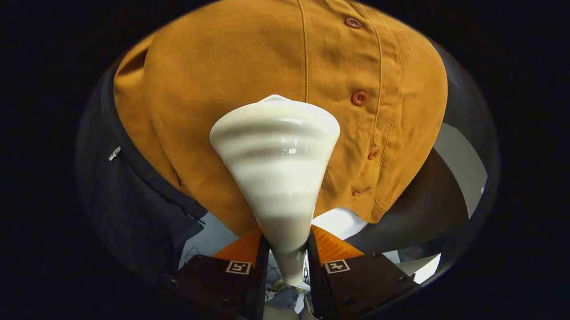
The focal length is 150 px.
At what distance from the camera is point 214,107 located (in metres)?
0.09

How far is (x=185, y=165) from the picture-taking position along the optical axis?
0.355 feet

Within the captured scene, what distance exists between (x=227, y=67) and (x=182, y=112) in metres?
0.05

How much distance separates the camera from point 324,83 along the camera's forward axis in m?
0.10

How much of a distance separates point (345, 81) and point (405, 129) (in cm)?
11.8

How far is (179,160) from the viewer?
0.10 metres

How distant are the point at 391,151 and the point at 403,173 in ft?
0.22

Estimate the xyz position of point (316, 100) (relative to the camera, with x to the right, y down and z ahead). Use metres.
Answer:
(0.022, -0.061, 0.106)

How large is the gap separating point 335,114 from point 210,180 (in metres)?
0.13

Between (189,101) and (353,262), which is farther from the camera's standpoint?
(189,101)

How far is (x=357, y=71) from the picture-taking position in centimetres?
9.3

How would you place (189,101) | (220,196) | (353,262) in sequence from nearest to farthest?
(353,262), (189,101), (220,196)

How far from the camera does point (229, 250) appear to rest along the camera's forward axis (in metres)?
0.08

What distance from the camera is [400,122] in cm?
13.6

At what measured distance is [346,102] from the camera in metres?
0.11

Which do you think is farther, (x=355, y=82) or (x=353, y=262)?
(x=355, y=82)

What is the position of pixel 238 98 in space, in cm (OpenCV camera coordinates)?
(-3.8, -5.8, 9.4)

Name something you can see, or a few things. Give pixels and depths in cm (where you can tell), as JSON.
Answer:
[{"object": "dark garment", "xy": [134, 191]}, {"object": "mustard shirt", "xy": [250, 67], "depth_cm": 8.1}, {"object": "cream garment steamer", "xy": [276, 169]}]
